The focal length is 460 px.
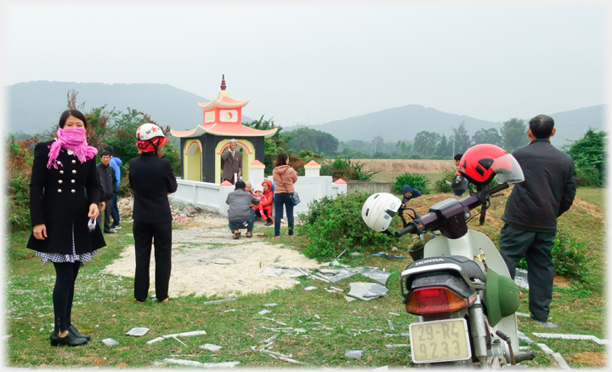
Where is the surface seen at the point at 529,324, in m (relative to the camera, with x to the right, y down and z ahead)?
(2.11, 1.31, 4.32)

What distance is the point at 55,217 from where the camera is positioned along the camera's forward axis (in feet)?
12.1

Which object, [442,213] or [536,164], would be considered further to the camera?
[536,164]

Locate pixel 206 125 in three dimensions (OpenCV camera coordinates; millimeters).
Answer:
(-4249, -2567, 19500)

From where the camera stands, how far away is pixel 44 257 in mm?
3654

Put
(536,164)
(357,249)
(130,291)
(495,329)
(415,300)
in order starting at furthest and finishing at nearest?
1. (357,249)
2. (130,291)
3. (536,164)
4. (495,329)
5. (415,300)

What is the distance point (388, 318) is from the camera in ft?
14.4

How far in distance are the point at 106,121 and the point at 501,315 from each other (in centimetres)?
2501

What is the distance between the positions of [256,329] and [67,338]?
4.90 ft

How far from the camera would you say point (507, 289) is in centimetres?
289

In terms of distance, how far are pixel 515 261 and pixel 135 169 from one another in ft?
13.1

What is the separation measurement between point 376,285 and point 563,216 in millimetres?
9290

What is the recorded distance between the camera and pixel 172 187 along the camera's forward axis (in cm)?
504

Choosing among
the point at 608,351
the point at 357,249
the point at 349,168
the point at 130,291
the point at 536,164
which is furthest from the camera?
the point at 349,168

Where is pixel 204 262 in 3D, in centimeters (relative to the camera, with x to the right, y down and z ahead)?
(-158, 119, 715)

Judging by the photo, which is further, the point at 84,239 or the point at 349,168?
the point at 349,168

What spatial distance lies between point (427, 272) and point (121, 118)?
27.4m

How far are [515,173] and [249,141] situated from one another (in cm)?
1582

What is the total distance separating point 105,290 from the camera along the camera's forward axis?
5.48 metres

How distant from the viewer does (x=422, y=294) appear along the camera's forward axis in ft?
8.23

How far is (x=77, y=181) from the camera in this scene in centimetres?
383

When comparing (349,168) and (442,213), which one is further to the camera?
(349,168)

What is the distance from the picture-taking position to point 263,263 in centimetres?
704
